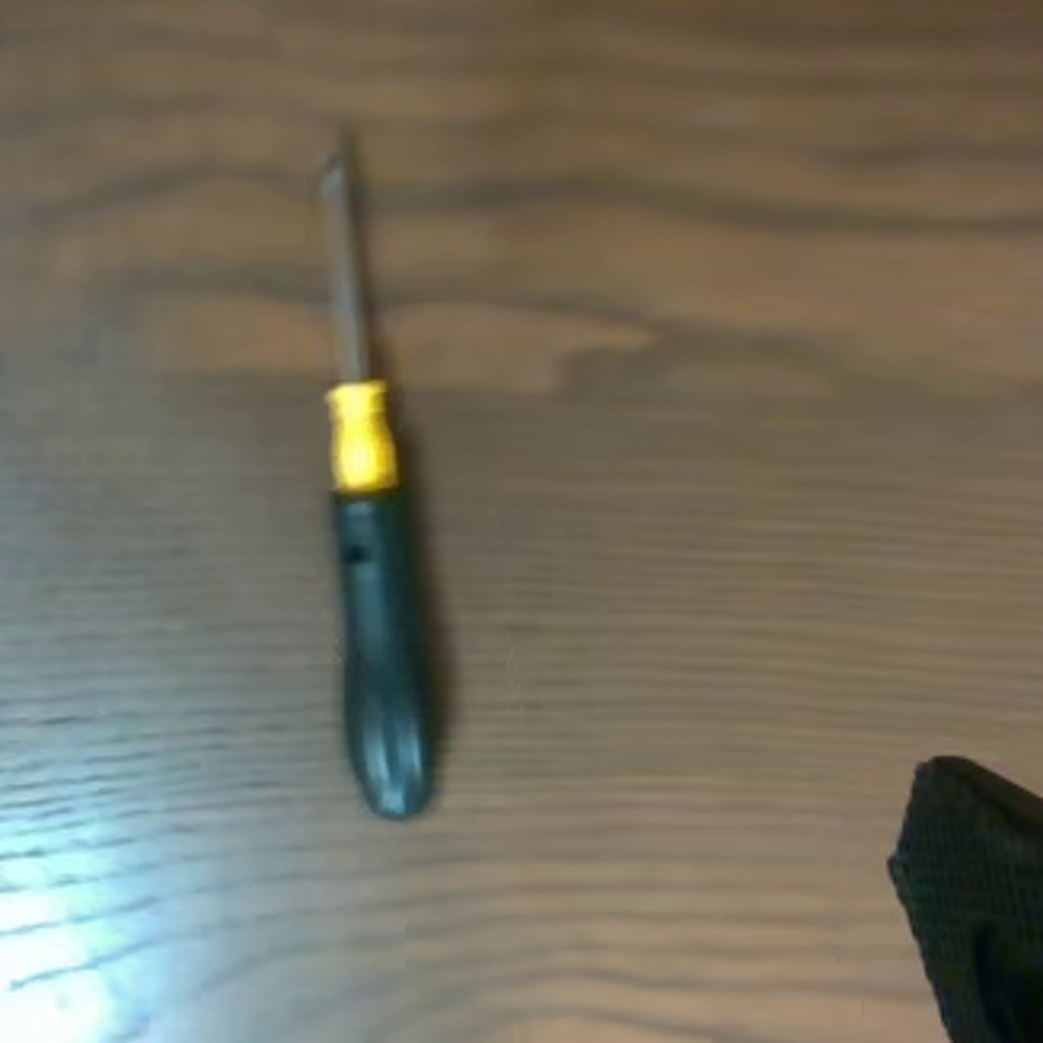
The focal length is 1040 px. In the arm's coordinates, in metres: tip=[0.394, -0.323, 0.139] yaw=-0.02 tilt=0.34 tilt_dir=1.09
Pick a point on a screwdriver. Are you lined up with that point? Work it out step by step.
Screwdriver: pixel (387, 680)
Going straight down, the gripper lands at: (300, 535)
Gap right in the picture ~ 0.018 m
Gap up in the picture ~ -0.030 m
Picture right, in the arm's axes = (cos(yaw), sin(yaw)) = (cos(-0.02), sin(-0.02)) = (1.000, -0.020)
Picture up, in the arm's axes = (-sin(yaw), cos(yaw)) = (0.020, 1.000)
Move = gap right * picture right + gap up * picture up = 0.018 * (1.000, -0.020) + (-0.030) * (0.020, 1.000) = (0.017, -0.030) m
Target = tip + move = (0.394, -0.323) + (0.017, -0.030) = (0.411, -0.353) m
Length of the move = sqrt(0.017**2 + (-0.030)**2) = 0.034 m
Lined up (within 0.02 m)? 0.034 >= 0.02, so no
